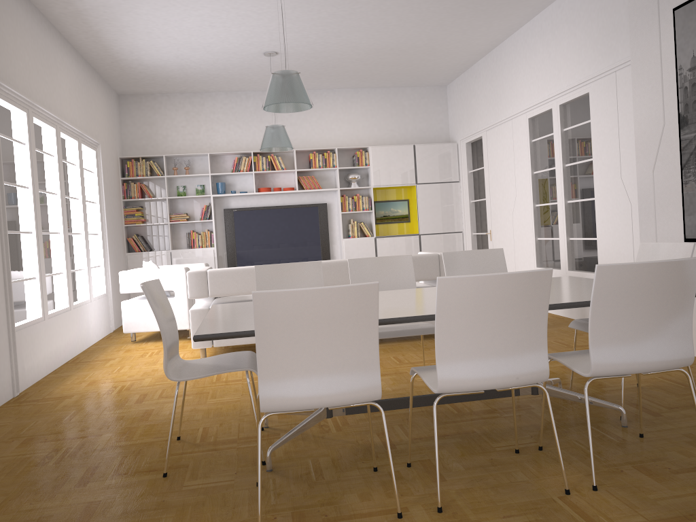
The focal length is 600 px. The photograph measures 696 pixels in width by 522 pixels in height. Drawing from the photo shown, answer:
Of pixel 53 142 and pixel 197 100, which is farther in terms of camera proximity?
pixel 197 100

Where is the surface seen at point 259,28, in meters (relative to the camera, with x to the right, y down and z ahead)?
(-1.00, -2.51, 6.86)

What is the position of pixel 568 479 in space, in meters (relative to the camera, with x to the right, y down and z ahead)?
(0.95, 0.99, 2.59)

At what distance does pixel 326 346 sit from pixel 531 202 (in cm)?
580

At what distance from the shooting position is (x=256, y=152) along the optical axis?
9545 millimetres

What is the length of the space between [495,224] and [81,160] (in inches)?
217

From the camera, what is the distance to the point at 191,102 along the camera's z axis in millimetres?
9639

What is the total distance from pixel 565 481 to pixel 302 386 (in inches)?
45.5

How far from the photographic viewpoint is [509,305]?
2362 mm

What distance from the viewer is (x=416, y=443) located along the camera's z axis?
3133 mm

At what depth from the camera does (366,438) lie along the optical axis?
3.26m

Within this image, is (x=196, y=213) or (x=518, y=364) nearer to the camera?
(x=518, y=364)

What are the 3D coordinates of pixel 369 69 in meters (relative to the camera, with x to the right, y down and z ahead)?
(0.32, -2.65, 8.92)

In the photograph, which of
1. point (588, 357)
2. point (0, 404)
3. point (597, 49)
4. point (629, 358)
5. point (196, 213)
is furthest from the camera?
point (196, 213)

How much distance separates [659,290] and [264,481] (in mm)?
1911

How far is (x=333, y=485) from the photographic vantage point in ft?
8.78

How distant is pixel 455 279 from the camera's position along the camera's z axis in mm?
2295

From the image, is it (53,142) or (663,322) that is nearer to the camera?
(663,322)

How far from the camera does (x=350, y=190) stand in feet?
32.7

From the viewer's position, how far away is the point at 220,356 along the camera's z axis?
133 inches

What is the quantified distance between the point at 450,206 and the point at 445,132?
4.45 feet

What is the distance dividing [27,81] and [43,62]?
1.87 ft

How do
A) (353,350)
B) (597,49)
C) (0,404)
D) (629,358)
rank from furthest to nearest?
1. (597,49)
2. (0,404)
3. (629,358)
4. (353,350)
